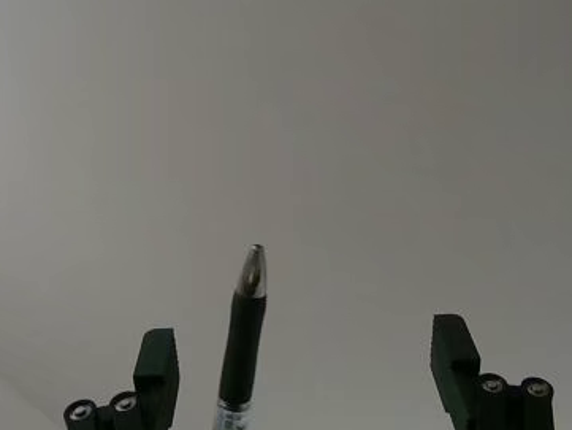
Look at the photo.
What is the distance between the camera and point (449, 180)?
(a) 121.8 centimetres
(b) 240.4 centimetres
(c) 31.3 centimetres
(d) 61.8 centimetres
c
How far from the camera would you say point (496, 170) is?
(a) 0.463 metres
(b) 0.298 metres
b
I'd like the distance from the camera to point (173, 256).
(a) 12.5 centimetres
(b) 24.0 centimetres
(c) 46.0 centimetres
c
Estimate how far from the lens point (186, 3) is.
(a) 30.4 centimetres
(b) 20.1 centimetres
a
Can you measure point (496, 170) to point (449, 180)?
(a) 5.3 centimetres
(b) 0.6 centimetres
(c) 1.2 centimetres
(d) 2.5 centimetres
d
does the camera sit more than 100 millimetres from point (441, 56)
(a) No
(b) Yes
b
